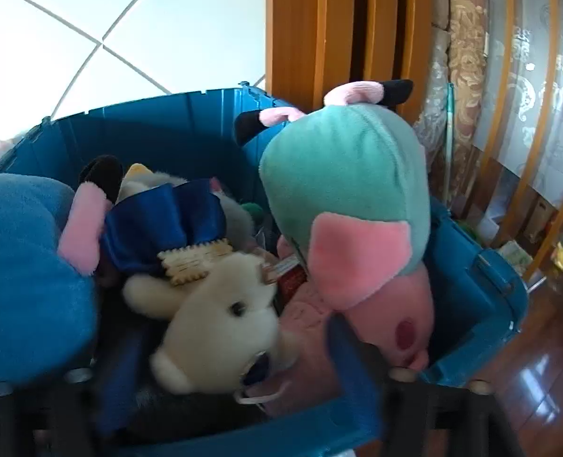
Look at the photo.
<question>Which is the more faraway one, the bin at (478, 294) or the surface at (321, 83)?</question>
<answer>surface at (321, 83)</answer>
<question>Camera-to-surface at (288, 29) range (centimetres)? Just the number.</question>
<answer>58.3</answer>
<question>Check the photo: how much farther is the surface at (256, 17) than the surface at (249, 381) (centimetres)? Just the number.</question>
<answer>53.0</answer>
<question>What's the distance from my viewpoint to the surface at (202, 306) (centimetres)? Just the number.</question>
<answer>9.6</answer>
<question>From the camera's viewpoint, is the surface at (266, 134) closer in than the surface at (238, 96)?</question>
<answer>yes</answer>
<question>Estimate how far the surface at (202, 306) lies from the bin at (478, 294) in the physical scene. [centimetres] Just the number.</question>
<answer>14.7</answer>
<question>How far from the surface at (249, 381) is the surface at (238, 96) (centimetres)? Just the number.</question>
<answer>51.5</answer>
